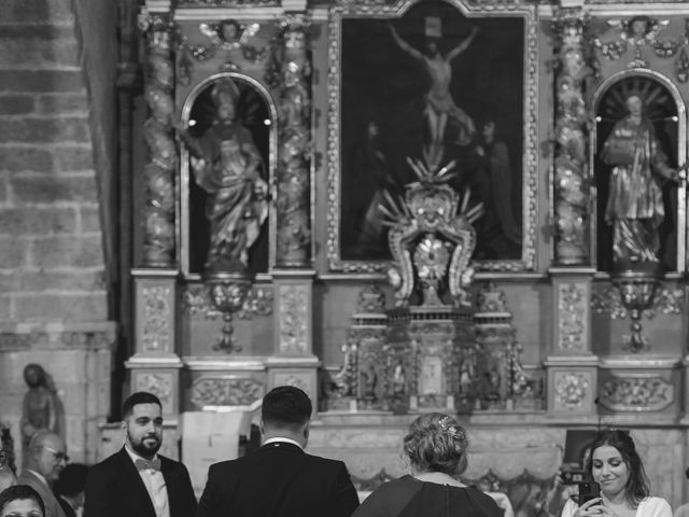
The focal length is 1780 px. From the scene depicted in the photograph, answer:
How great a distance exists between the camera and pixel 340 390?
18.1 meters

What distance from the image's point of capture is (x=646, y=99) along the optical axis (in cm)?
1830

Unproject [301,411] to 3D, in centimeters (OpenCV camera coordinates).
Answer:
(-18, 65, 754)

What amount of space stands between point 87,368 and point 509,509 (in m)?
5.77

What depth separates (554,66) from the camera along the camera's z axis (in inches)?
713

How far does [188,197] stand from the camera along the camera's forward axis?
60.0 ft

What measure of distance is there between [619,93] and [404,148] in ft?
7.57

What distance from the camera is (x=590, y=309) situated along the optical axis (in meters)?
18.0

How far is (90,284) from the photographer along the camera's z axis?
18.4 metres

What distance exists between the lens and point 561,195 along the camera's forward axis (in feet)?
59.1

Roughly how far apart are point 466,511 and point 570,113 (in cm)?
1142

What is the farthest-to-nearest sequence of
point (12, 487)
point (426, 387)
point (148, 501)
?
point (426, 387)
point (148, 501)
point (12, 487)

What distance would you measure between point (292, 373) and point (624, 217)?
3724mm

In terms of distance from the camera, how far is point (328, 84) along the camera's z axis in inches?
722

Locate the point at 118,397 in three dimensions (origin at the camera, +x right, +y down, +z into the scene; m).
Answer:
(-2.34, 1.44, 18.44)

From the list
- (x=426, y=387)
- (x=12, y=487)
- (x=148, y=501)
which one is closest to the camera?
(x=12, y=487)

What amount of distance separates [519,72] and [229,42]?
301 cm

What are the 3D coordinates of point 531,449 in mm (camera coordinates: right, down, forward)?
(1760, 1800, 16766)

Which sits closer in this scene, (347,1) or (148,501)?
(148,501)

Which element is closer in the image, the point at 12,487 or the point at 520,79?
the point at 12,487

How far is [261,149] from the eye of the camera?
1848 centimetres

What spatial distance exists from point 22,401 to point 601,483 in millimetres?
10991

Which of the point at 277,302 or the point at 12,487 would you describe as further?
the point at 277,302
